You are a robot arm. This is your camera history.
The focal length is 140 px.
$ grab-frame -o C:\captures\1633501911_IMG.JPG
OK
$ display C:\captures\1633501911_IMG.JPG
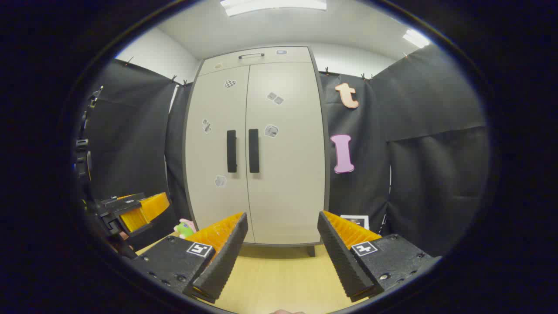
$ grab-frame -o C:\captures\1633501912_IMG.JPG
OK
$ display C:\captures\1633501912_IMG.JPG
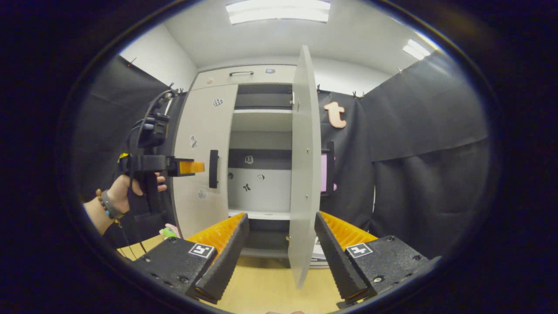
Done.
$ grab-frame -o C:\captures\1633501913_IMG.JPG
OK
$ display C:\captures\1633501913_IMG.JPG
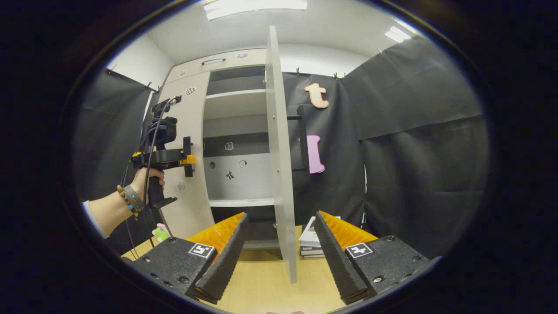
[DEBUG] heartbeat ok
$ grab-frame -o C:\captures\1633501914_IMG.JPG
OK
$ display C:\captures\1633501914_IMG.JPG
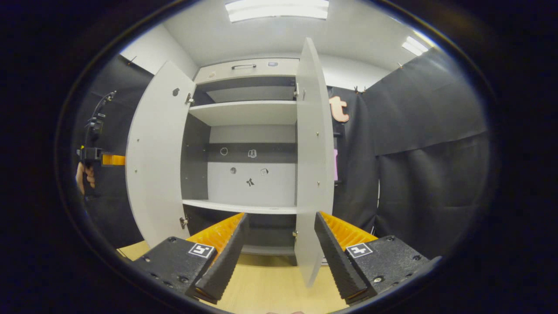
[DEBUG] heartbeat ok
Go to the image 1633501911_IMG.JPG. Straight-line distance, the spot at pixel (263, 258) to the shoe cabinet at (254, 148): 559 mm.
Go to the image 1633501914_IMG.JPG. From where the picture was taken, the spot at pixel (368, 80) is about 1099 mm away.
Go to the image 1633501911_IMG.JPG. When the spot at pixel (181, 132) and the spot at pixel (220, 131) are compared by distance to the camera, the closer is the spot at pixel (220, 131).
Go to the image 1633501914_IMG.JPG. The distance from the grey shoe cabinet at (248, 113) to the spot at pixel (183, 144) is 337 mm.
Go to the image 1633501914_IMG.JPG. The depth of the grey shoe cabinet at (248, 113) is 588 mm.
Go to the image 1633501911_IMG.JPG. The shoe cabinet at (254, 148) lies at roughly 413 mm from the camera.
